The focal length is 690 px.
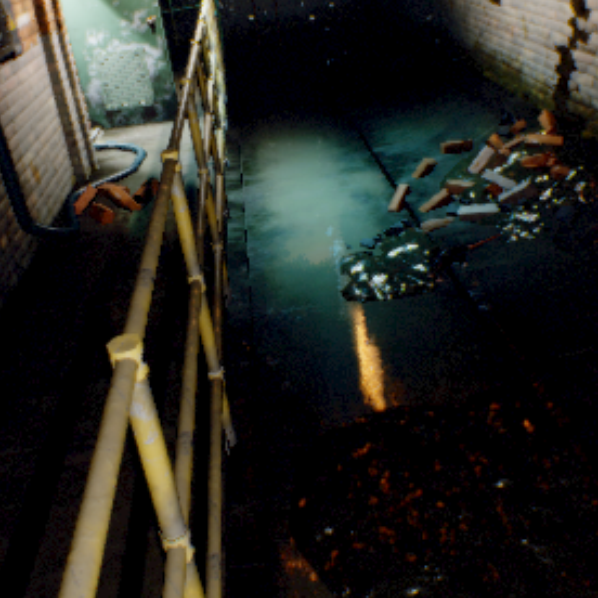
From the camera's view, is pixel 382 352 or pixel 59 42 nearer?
pixel 382 352

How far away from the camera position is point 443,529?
3.54m

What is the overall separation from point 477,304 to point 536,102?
3016mm

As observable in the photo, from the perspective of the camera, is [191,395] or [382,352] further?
[382,352]

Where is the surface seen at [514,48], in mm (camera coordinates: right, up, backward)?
(2268, 2708, -7446)

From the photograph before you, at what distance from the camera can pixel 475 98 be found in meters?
8.60

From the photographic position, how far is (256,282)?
6.21 metres

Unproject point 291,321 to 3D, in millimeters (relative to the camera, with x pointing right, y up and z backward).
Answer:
(-85, -150, -5586)

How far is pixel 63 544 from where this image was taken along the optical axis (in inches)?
101

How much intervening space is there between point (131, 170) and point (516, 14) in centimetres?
431

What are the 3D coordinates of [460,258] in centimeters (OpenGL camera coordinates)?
(125, 35, -568)

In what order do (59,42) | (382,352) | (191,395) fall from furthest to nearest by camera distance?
1. (59,42)
2. (382,352)
3. (191,395)

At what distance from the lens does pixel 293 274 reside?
20.6ft

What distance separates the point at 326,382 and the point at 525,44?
4.45 m

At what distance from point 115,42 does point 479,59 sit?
14.6 ft

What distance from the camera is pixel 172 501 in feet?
5.03

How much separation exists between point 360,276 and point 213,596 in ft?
13.2

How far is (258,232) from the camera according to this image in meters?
7.12

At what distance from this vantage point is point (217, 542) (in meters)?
2.18

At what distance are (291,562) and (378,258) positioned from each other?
3076 mm

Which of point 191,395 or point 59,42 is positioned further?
point 59,42

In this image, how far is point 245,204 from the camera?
783cm

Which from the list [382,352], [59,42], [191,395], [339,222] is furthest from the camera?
[339,222]
